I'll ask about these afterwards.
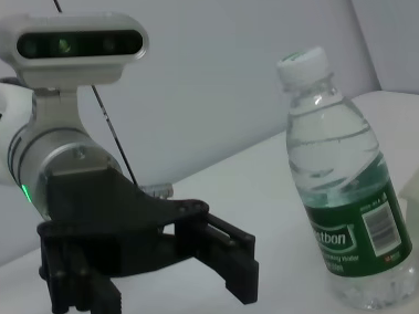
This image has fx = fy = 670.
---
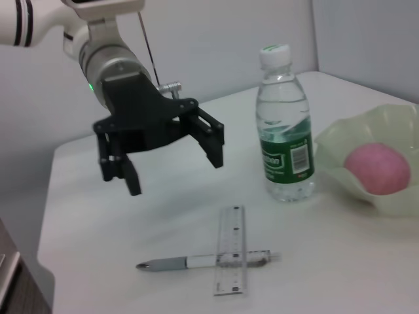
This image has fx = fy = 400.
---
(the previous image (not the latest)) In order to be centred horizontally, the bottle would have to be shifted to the left.
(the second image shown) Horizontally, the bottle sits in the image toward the right.
